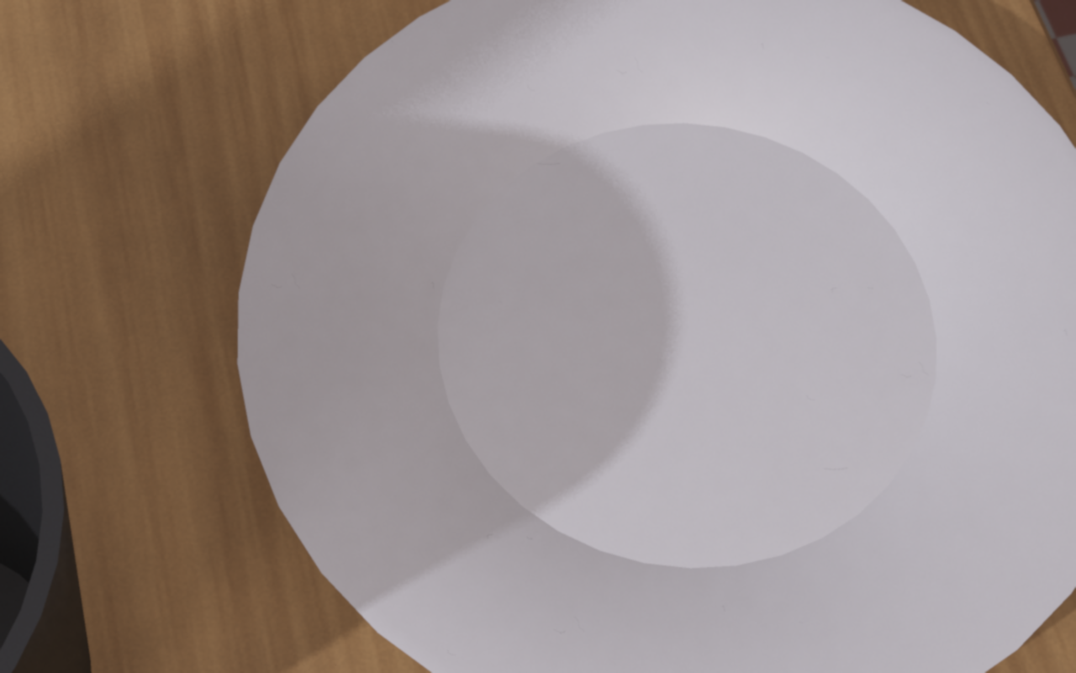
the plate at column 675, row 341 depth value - 14.1 inches
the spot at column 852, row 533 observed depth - 13.3 inches
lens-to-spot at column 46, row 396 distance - 14.0 inches
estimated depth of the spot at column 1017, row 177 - 14.4 inches
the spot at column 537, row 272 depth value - 14.3 inches
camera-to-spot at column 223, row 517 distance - 13.5 inches
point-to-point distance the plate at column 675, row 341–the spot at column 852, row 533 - 2.0 inches
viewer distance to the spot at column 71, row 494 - 13.6 inches
